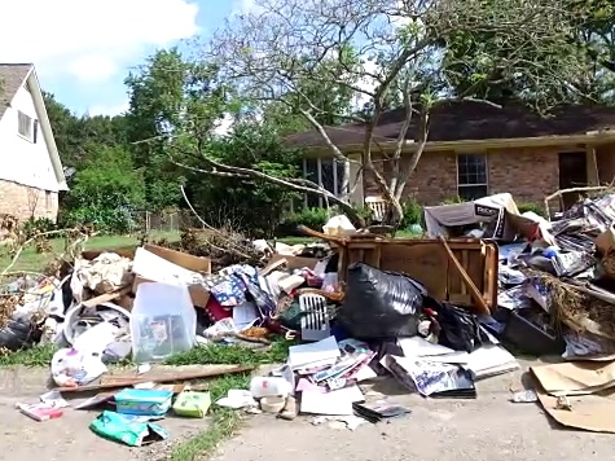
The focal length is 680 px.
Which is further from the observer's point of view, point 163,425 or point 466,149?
point 466,149

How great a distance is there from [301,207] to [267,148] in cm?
191

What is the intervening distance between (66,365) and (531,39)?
11.5 meters

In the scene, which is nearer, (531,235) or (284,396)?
(284,396)

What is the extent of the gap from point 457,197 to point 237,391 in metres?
14.5

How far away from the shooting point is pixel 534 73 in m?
15.0

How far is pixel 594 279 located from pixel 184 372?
134 inches

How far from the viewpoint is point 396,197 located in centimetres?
1482

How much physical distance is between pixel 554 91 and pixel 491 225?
10386 mm

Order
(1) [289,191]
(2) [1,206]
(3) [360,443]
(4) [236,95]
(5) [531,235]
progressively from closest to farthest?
1. (3) [360,443]
2. (5) [531,235]
3. (4) [236,95]
4. (1) [289,191]
5. (2) [1,206]

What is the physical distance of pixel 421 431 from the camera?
4.27 metres

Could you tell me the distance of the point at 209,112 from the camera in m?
13.5

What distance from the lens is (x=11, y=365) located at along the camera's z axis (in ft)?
17.5

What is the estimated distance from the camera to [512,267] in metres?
6.42

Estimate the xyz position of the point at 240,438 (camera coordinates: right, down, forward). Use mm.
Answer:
(-418, 1288, 4176)

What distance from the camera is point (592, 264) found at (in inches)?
231

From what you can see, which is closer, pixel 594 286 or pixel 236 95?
pixel 594 286

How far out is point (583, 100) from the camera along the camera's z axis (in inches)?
867

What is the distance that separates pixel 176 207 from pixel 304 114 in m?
11.2

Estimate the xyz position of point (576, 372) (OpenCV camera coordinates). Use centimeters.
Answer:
(190, 100, 492)

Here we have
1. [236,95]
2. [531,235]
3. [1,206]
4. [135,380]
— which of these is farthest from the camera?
[1,206]

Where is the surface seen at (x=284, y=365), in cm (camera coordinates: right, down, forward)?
(-18, 104, 521)

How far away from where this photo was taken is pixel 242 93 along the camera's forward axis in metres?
14.0
